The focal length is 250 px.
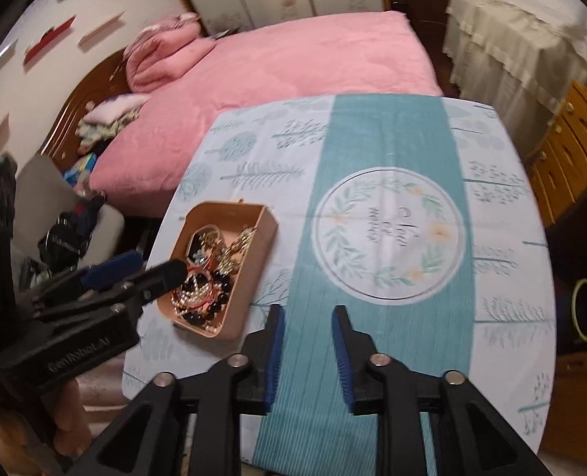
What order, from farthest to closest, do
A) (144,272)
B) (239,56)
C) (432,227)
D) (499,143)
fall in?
(239,56), (499,143), (432,227), (144,272)

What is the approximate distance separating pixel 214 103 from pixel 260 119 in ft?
1.863

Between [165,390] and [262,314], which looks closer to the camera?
[165,390]

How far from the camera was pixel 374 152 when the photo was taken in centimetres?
37.0

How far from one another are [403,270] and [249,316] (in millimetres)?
202

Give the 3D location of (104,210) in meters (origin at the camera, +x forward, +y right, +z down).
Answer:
(0.915, -0.896, -0.144)

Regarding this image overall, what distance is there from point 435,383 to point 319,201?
0.309 meters

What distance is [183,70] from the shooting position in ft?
4.564

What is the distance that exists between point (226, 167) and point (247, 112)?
0.616 feet

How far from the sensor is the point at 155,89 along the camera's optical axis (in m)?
1.431

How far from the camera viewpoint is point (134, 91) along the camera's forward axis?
1.424 m

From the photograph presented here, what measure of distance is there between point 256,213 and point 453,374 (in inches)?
11.86

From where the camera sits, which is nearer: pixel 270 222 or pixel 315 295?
pixel 315 295

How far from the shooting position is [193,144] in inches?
31.09

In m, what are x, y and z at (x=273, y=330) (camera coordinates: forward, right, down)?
(0.099, -0.009, 0.039)

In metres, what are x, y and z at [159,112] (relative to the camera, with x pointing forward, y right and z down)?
(1.089, -0.736, -0.695)

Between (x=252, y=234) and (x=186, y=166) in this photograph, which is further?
(x=186, y=166)

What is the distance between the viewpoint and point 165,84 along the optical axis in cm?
140.7

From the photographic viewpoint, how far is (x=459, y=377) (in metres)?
0.059

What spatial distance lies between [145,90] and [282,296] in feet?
6.685

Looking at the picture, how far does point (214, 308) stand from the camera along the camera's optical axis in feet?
0.985

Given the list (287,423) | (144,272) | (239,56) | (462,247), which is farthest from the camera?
(239,56)

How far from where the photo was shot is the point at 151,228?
1.348 metres
